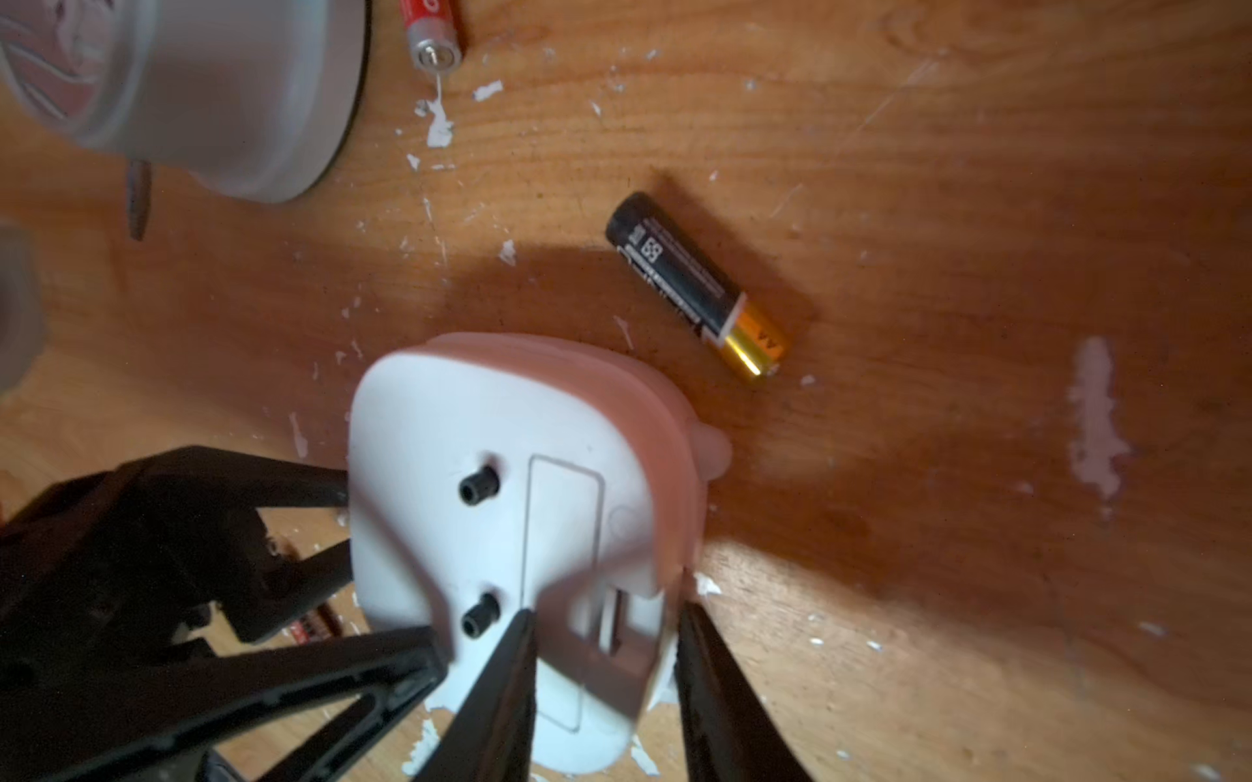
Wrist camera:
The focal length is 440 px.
If the black-and-gold battery at pixel (662, 253) were stacked directly on top of the red battery at pixel (441, 58), which way would the black-and-gold battery at pixel (662, 253) have to shift sideways in the image: right or left?
left

Splitting the picture with one vertical line so the red battery at pixel (441, 58) and the black-and-gold battery at pixel (662, 253) land on different sides, which side gets the black-and-gold battery at pixel (662, 253): left or right?
right

If each object's y is its pixel distance from the top edge of the image, which is nearer zero, the red battery at pixel (441, 58) or the black-and-gold battery at pixel (662, 253)?
the red battery

